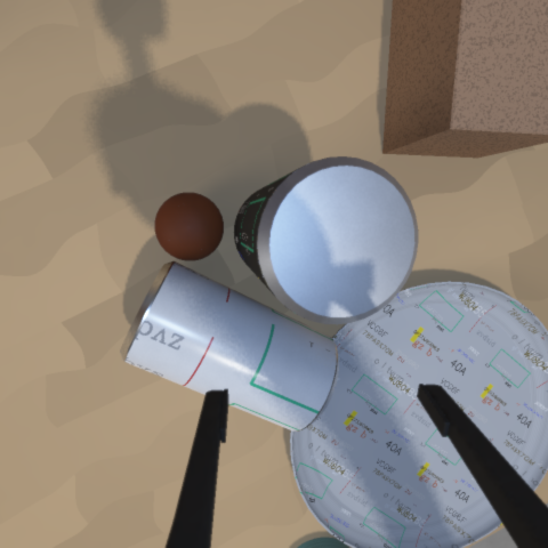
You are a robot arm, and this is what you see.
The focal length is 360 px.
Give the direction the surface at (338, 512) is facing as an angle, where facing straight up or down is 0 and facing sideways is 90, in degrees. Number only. 24
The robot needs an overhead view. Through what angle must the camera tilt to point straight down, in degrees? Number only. 14
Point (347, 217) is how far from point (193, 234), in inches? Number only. 4
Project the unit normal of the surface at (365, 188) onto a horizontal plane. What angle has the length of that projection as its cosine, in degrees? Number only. 90
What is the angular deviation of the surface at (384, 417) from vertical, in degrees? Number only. 90
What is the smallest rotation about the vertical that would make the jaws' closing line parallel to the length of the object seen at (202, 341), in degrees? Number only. 29
